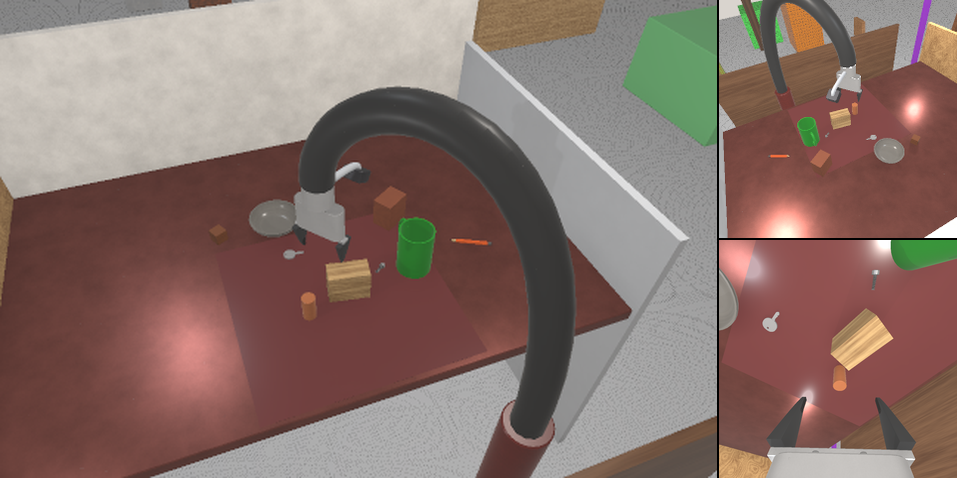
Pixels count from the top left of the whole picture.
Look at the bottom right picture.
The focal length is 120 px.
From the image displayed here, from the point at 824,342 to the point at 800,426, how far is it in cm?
32.8

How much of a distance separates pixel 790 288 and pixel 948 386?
0.664 meters

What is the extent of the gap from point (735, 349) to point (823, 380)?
20.7 centimetres

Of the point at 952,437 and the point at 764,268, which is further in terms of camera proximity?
the point at 952,437

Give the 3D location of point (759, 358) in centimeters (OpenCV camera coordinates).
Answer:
(-18.0, -0.1, 27.0)

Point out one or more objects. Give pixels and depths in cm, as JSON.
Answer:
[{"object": "block", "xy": [859, 339], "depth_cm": 17.2}, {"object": "bolt", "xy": [875, 275], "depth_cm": 18.4}, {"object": "key", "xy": [770, 322], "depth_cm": 22.7}, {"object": "cylinder", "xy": [839, 378], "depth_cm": 23.6}]

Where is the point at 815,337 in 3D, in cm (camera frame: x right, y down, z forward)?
(-4.7, -4.4, 24.4)

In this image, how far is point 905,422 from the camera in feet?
1.842

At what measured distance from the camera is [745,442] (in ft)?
1.524

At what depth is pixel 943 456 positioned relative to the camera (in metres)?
0.402

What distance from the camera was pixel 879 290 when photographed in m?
0.201

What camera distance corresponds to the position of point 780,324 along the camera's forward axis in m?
0.230

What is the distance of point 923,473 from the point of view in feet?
1.369

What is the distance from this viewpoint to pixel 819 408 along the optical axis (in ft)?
1.175

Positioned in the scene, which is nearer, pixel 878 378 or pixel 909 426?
pixel 878 378

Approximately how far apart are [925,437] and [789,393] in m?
0.545

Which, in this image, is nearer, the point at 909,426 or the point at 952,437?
the point at 952,437

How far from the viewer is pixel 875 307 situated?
0.215 metres
